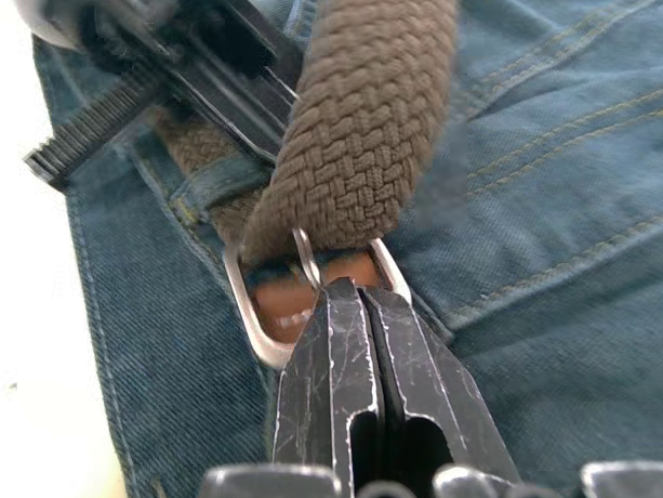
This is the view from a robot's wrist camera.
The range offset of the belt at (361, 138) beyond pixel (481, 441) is 3.1 cm.
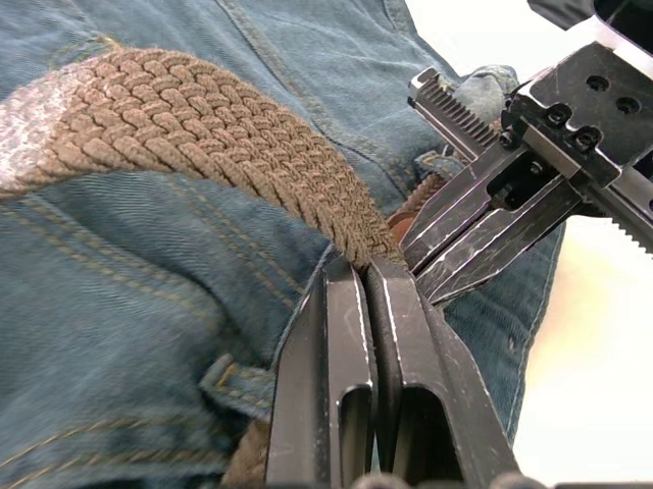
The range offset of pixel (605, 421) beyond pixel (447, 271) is 3.8 cm.
